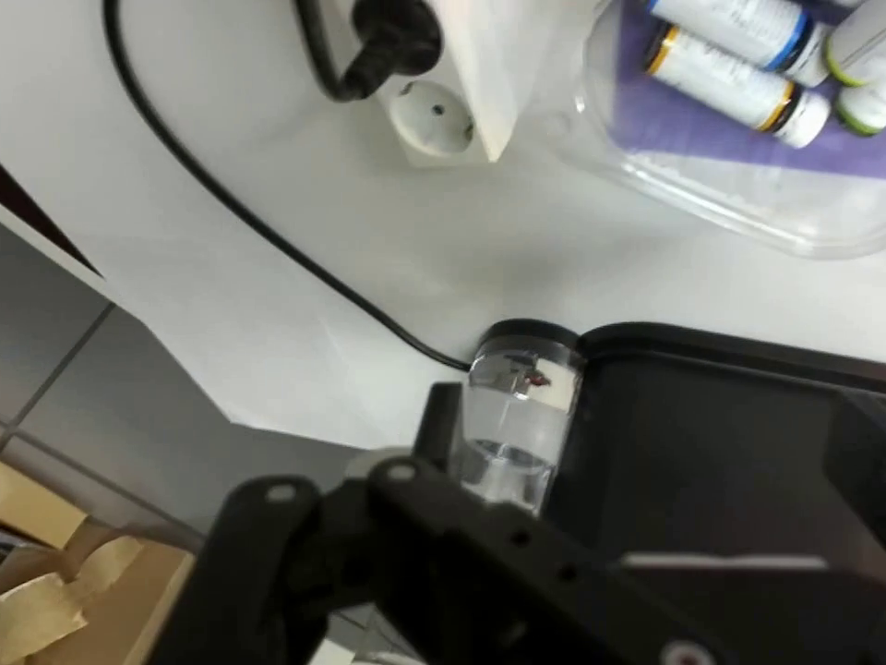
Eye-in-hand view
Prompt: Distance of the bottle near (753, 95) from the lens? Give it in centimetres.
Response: 27.2

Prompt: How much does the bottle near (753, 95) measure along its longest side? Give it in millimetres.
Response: 77

